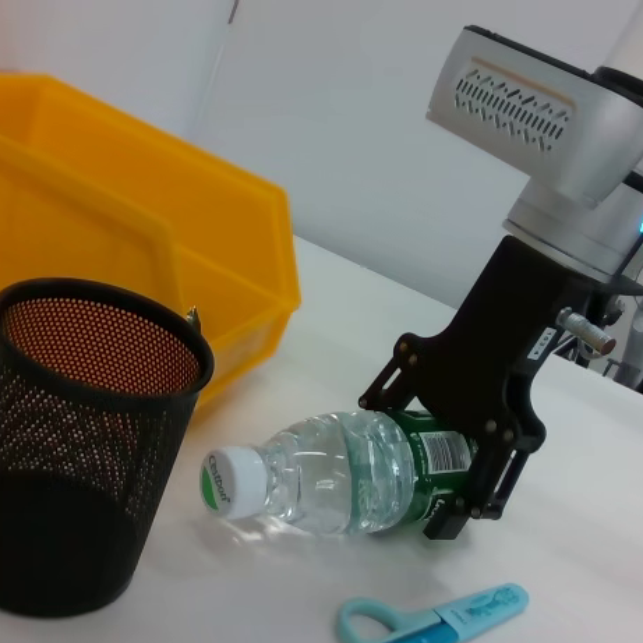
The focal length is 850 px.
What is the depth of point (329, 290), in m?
0.735
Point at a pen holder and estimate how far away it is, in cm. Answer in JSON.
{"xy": [82, 447], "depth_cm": 28.9}
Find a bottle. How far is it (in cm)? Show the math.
Position in the image: (327, 474)
Endpoints: (335, 413), (342, 534)
Size in the image = √((342 - 335)² + (534 - 413)²) = 121 px
Actual size ≈ 5.8 cm
Distance from the camera = focal length · actual size / size in the image = 850 · 5.8 / 121 = 40.7 cm
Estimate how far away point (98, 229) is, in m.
0.404
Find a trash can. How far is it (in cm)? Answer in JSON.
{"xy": [74, 208], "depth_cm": 40.6}
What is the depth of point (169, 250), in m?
0.388
